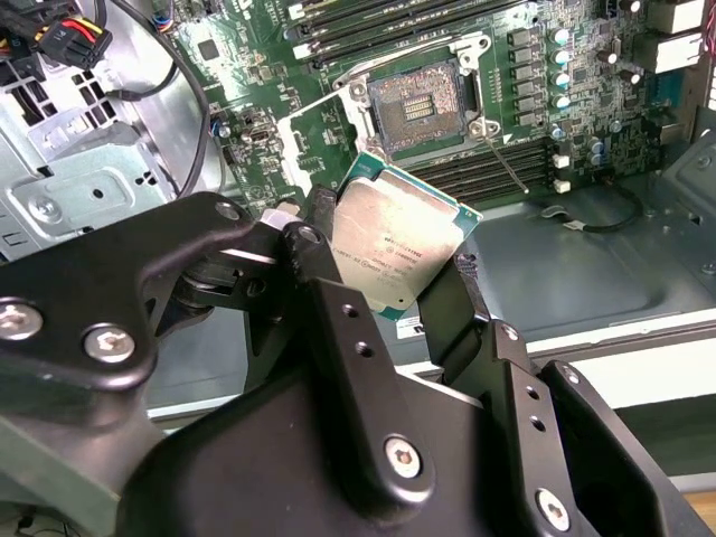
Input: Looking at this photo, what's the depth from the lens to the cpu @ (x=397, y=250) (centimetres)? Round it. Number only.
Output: 15
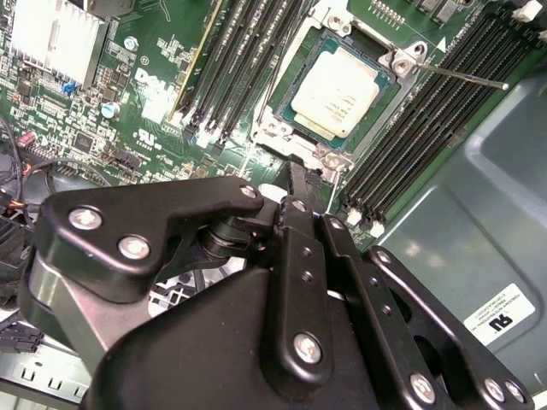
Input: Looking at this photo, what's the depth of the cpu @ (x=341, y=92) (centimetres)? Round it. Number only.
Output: 20
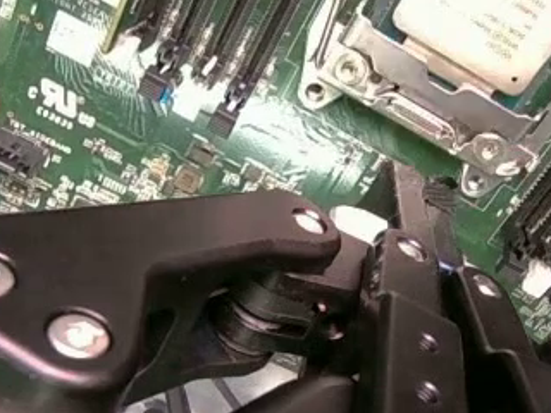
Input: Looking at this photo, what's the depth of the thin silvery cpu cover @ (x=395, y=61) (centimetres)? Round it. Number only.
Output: 19
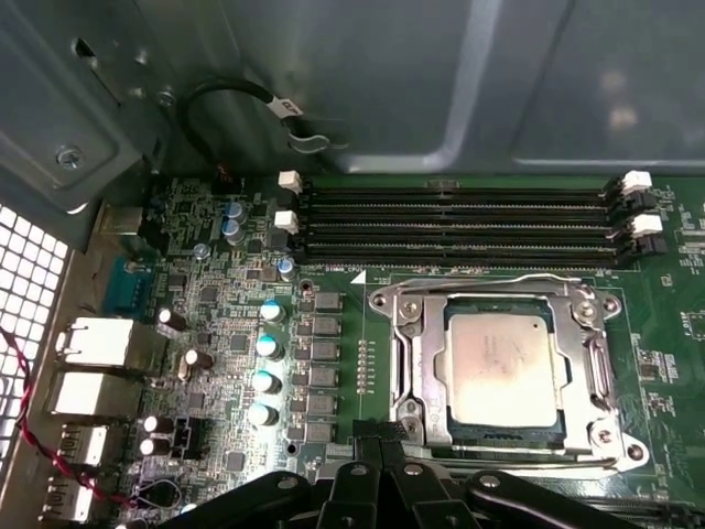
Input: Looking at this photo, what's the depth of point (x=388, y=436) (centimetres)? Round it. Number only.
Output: 16
